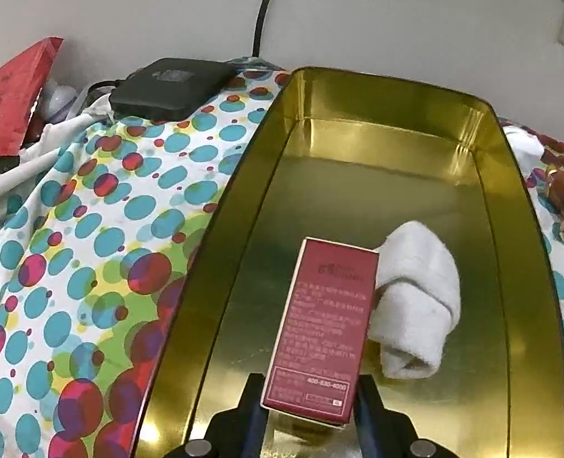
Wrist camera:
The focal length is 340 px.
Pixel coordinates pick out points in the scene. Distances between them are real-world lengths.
**Checking: how far is point (175,196) from point (128,409)?**
About 146 millimeters.

**Point (285,362) vs point (82,354): is the first one farther from the camera?**
No.

**What's the distance to point (128,409) from the camera position?**
About 141 millimeters.

